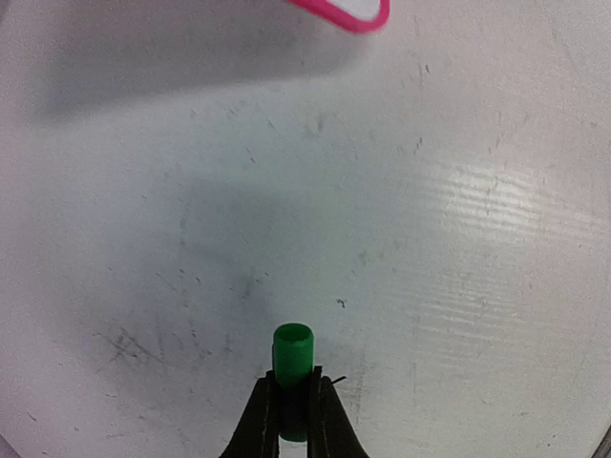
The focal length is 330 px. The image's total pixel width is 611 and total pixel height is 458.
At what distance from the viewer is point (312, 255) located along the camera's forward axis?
0.529 feet

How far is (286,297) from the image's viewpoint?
0.542 feet

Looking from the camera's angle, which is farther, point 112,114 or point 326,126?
point 112,114

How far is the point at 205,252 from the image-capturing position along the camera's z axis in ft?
0.577

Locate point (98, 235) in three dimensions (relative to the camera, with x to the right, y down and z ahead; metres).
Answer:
(-0.138, 0.008, 0.197)

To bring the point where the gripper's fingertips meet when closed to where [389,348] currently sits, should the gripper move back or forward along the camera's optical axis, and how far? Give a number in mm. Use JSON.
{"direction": "forward", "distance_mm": 59}

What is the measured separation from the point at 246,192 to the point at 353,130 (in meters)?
0.063

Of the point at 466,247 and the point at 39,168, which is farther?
the point at 39,168

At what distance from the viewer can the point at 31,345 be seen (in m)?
0.234

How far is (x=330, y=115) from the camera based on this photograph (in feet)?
0.513

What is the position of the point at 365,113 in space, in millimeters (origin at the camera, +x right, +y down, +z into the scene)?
(33, -54, 152)

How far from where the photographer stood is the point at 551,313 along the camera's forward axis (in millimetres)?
130

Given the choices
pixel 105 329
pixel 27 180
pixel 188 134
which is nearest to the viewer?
pixel 188 134

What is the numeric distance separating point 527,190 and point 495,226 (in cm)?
2.6

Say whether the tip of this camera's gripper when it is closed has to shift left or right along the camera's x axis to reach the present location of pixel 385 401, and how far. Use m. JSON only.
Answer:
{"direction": "right", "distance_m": 0.047}

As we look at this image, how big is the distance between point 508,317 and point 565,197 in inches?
2.70

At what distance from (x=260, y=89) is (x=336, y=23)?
6.9 cm

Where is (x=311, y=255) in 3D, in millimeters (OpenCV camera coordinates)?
(7, 16, 161)

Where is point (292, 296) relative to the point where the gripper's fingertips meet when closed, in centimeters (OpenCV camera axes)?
(-0.3, -1.4, 7.1)

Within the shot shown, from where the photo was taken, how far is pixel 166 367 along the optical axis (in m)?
0.188

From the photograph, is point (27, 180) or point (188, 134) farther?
point (27, 180)

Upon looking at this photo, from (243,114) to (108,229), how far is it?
120 mm

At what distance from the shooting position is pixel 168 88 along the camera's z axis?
17.9 cm

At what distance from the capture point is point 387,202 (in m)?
0.151

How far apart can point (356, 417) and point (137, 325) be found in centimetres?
14.9

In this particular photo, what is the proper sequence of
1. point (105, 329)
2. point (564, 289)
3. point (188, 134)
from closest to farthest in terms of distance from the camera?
point (564, 289) < point (188, 134) < point (105, 329)

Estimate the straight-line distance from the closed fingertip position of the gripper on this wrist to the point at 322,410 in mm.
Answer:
24
